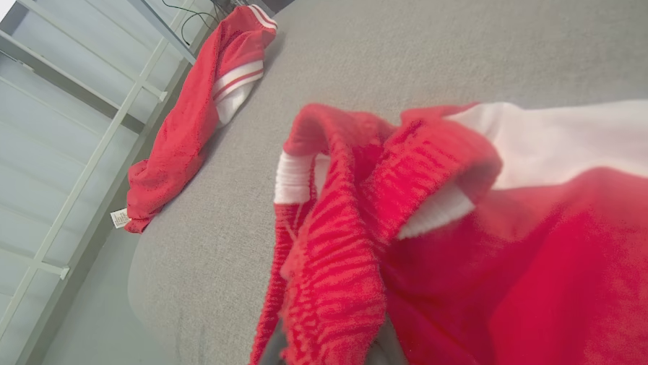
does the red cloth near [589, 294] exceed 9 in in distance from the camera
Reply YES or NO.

NO

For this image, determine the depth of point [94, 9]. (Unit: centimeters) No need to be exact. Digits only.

224

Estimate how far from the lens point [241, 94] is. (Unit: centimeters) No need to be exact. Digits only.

41

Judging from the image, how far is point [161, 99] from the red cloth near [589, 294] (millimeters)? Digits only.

2644

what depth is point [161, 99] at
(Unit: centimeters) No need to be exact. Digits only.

242

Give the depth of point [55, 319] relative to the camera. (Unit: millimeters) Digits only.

1724

